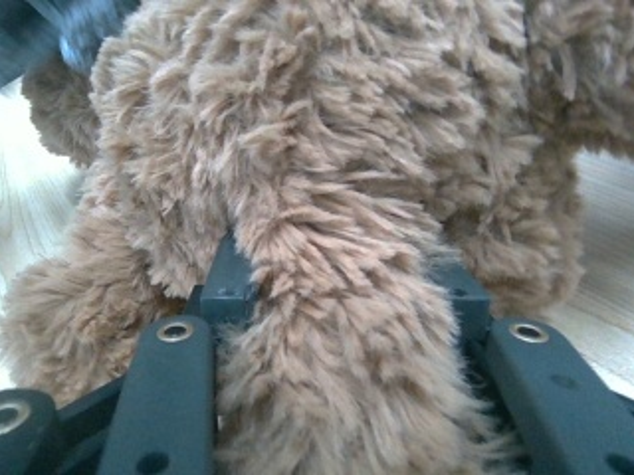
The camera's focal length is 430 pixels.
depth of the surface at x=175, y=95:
86mm
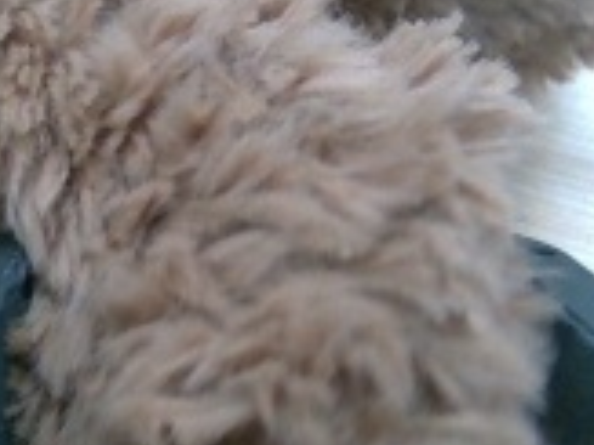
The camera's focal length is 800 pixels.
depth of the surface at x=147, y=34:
86mm
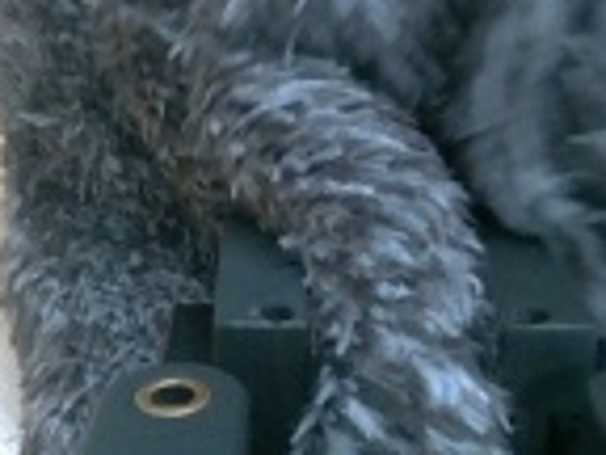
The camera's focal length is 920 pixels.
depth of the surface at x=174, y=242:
121mm
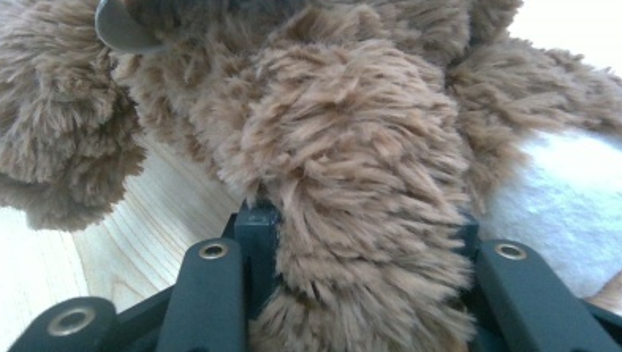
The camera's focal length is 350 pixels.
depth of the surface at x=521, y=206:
88mm
